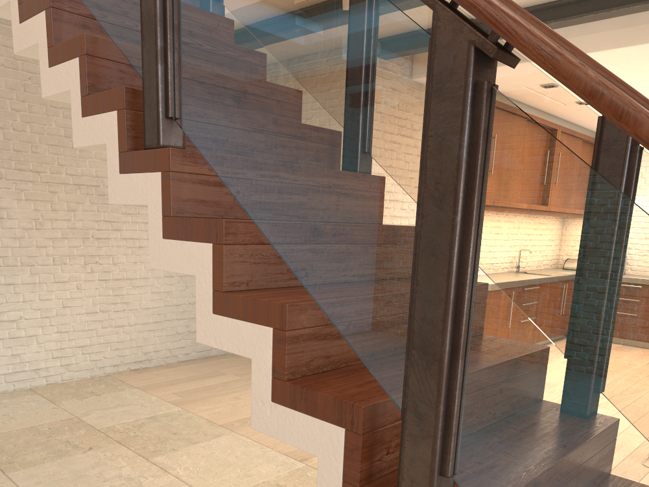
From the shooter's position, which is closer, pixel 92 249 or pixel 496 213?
pixel 496 213

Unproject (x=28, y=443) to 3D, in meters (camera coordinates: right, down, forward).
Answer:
(-1.93, 1.29, 3.52)

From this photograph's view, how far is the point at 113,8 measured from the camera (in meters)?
1.95

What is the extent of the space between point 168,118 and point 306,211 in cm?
63

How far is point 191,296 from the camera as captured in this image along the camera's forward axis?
5833mm

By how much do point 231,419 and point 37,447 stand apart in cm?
132

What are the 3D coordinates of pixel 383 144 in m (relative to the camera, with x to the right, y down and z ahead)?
(0.12, -0.20, 1.21)

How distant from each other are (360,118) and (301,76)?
21 cm

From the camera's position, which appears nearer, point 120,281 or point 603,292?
point 603,292

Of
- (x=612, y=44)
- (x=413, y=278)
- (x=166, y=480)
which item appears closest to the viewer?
(x=413, y=278)

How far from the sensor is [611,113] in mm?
862

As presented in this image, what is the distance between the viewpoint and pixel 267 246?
1.62 metres

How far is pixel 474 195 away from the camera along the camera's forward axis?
1.04 metres

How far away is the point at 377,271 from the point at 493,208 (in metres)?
0.28

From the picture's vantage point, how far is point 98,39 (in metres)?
2.03

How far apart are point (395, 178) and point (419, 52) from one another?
229 millimetres

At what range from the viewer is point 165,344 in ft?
18.4

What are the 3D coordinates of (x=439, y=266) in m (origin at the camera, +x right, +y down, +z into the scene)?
(0.21, 0.04, 1.06)

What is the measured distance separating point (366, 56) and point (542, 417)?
0.79 meters

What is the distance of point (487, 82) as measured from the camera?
3.40 feet

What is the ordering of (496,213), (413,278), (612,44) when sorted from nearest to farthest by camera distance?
(496,213) < (413,278) < (612,44)

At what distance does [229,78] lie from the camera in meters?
1.55
